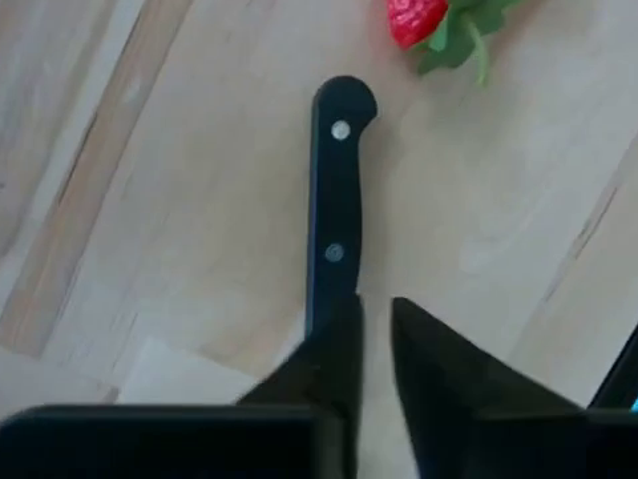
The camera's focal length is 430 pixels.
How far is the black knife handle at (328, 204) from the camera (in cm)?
14.6
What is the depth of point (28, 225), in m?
0.14
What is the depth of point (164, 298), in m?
0.15
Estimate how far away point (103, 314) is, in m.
0.15
